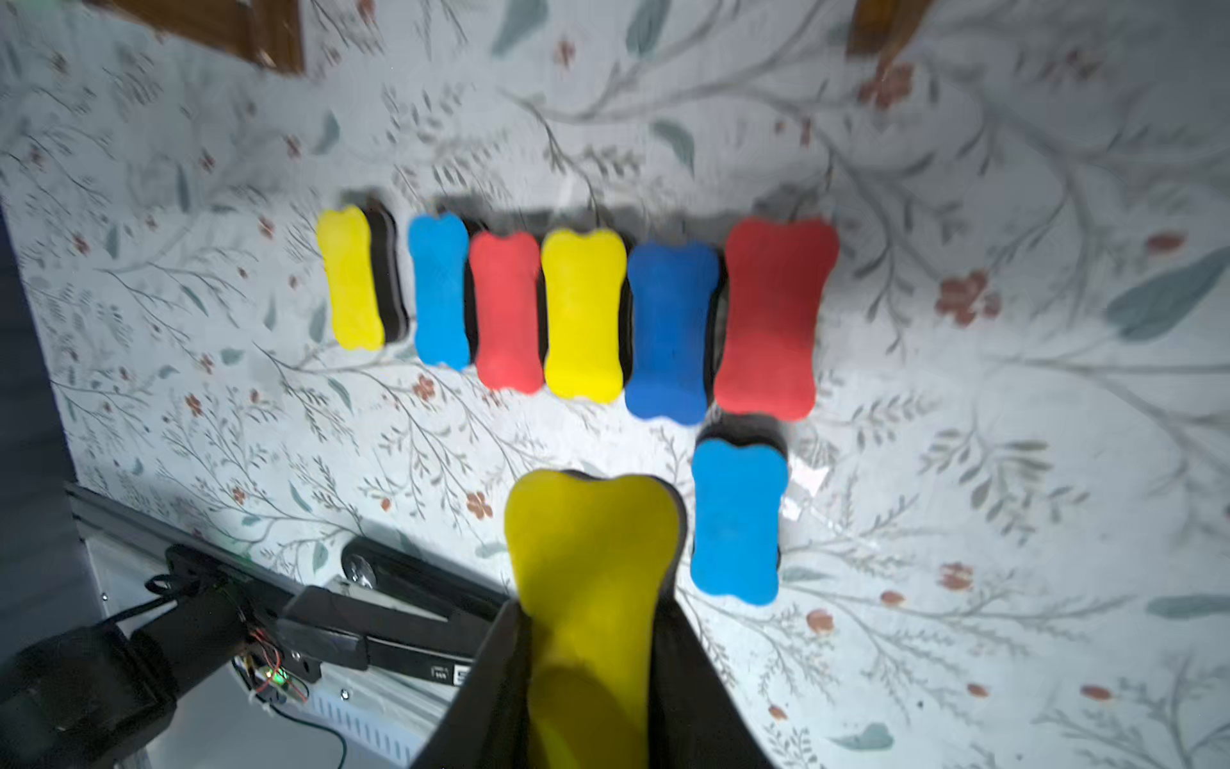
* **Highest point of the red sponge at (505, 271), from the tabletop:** 2.2cm.
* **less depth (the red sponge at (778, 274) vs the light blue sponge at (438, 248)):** The red sponge.
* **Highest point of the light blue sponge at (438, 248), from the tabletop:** 2.0cm.
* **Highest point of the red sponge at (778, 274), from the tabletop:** 2.2cm.
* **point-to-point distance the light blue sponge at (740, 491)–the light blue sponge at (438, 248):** 17.6cm.
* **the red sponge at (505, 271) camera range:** 20.0cm.
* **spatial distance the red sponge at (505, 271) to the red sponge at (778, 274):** 11.7cm.
